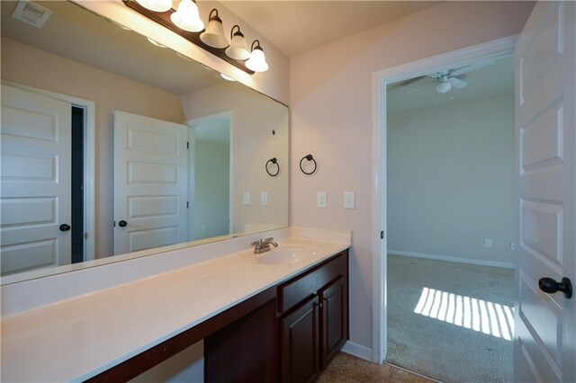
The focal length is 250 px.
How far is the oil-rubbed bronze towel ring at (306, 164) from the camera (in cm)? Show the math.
Endpoints: (309, 154), (309, 175)
Actual size ~ 18.4 cm
Apparent size = 175 - 154 = 21 px
Depth = focal length * actual size / apparent size = 250 * 18.4 / 21 = 219.0 cm
